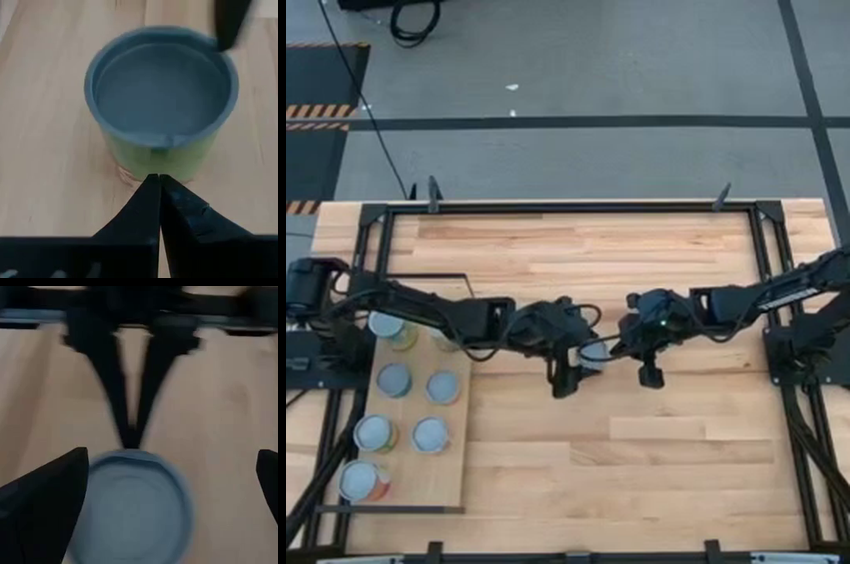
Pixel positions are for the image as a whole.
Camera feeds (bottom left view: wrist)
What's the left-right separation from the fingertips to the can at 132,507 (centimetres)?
Left by 2.1 centimetres.
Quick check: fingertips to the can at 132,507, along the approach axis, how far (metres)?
0.015 metres.
